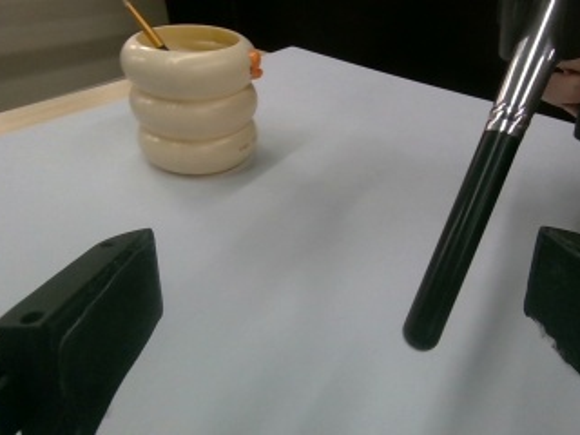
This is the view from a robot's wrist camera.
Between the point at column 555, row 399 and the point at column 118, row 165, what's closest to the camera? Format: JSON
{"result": "point at column 555, row 399"}

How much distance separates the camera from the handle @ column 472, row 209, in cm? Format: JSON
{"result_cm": 12.6}

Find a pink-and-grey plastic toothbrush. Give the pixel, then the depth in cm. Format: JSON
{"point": null, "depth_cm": null}

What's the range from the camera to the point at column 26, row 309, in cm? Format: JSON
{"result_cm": 6.1}

